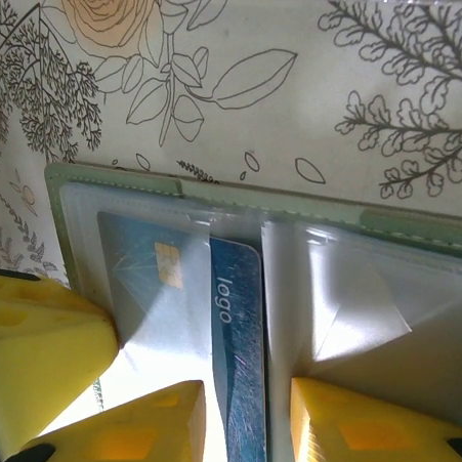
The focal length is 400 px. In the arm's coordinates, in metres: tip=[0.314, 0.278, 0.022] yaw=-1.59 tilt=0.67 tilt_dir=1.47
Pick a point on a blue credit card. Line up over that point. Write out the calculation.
Blue credit card: pixel (237, 302)
Spot straight below the gripper: (262, 385)
Error right in the picture ≈ -0.006 m
Error up in the picture ≈ 0.021 m
Picture right, in the arm's axes = (cos(yaw), sin(yaw)) = (cos(-1.59), sin(-1.59)) = (-0.019, -1.000)
Picture up, in the arm's axes = (-sin(yaw), cos(yaw)) = (1.000, -0.019)
Move = error right × picture right + error up × picture up = -0.006 × (-0.019, -1.000) + 0.021 × (1.000, -0.019) = (0.021, 0.006) m
Target = tip + move = (0.314, 0.278) + (0.021, 0.006) = (0.335, 0.284) m
Distance to move = √(0.021² + 0.006²) = 0.022 m
Lined up before the move (within 0.02 m)? 0.022 ≥ 0.02, so no
